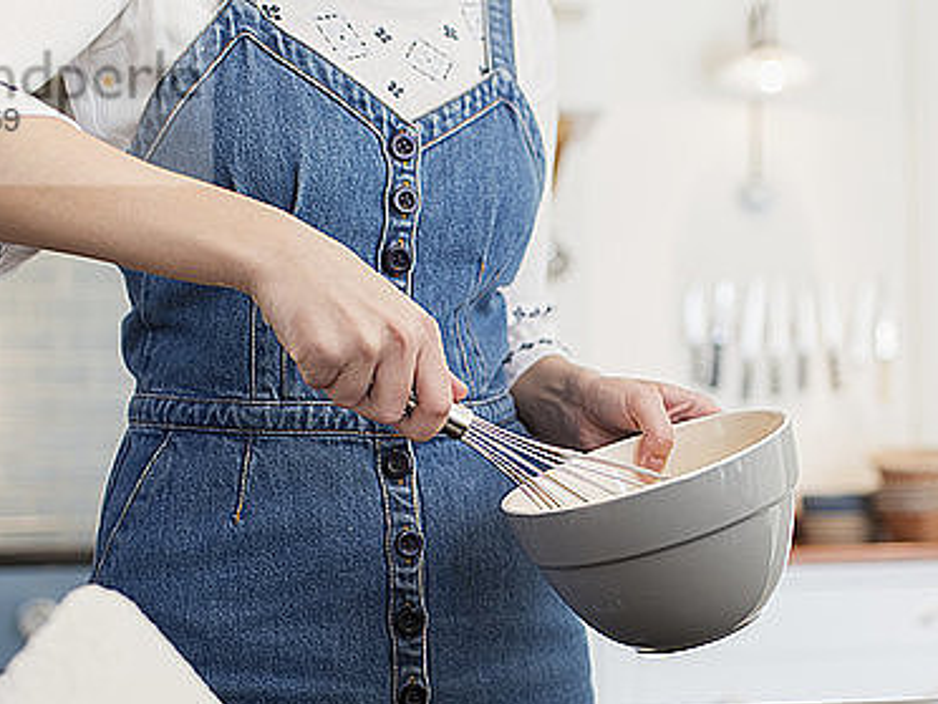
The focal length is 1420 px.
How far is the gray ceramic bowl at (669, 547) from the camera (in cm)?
66.4
